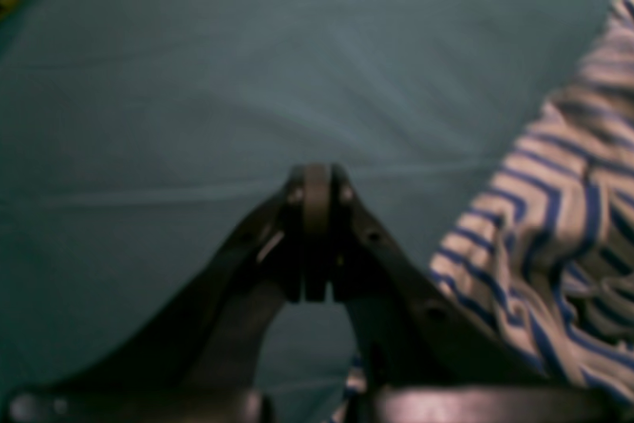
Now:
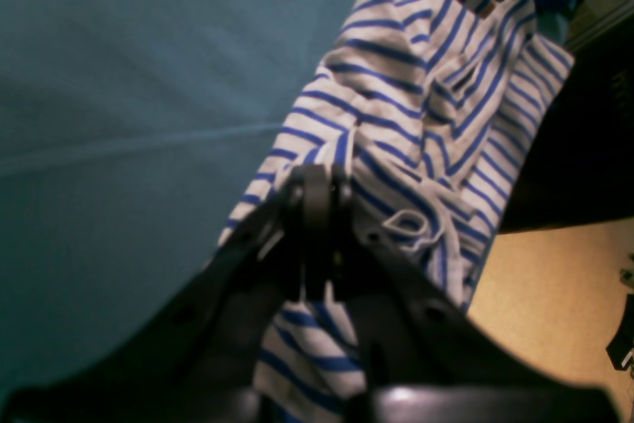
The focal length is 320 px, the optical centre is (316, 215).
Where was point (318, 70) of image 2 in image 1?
[543, 109]
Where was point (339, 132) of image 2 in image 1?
[566, 176]
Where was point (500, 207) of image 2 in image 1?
out of view
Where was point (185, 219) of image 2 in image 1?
[401, 240]
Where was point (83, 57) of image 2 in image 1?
[338, 98]
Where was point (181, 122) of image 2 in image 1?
[406, 155]
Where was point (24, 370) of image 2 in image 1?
[275, 333]
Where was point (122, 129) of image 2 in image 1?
[360, 157]
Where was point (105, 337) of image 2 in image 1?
[330, 324]
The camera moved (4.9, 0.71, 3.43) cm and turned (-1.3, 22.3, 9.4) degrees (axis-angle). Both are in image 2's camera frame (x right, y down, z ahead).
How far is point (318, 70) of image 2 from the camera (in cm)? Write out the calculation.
Same point in image 1: (543, 109)
Lens distortion: small
Without the rotation = (543, 109) rotated by (1.3, -22.3, -9.4) degrees = (375, 97)
Disparity in x = 375 − 318 = 57 px
Pixels from centre = 375 − 316 = 59 px
Depth = (focal length × move right − pixels from centre × move ahead) ÷ disparity = (320 × 4.9 − 59 × 3.43) ÷ 57 = (1568 − 202.37) ÷ 57 = 1365.63 ÷ 57 = 24.0 cm
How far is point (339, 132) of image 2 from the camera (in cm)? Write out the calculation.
Same point in image 1: (566, 176)
Lens distortion: small
Without the rotation = (566, 176) rotated by (1.3, -22.3, -9.4) degrees = (399, 152)
Disparity in x = 399 − 339 = 60 px
Pixels from centre = 399 − 316 = 83 px
Depth = (focal length × move right − pixels from centre × move ahead) ÷ disparity = (320 × 4.9 − 83 × 3.43) ÷ 60 = (1568 − 284.69) ÷ 60 = 1283.31 ÷ 60 = 21.4 cm
